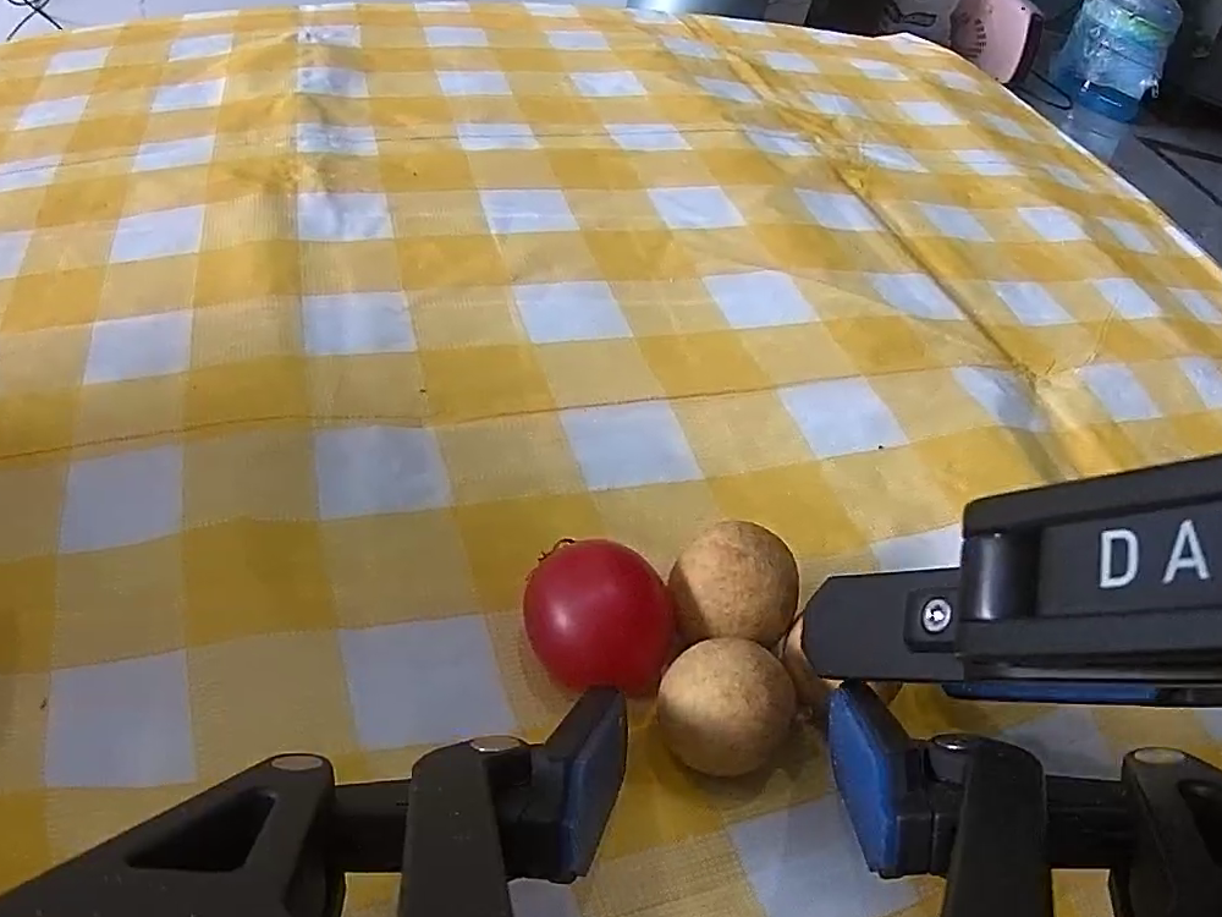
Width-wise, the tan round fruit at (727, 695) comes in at 0.025 m.
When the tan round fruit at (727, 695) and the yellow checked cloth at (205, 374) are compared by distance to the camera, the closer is the tan round fruit.
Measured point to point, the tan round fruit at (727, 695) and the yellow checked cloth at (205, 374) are 0.155 m apart.
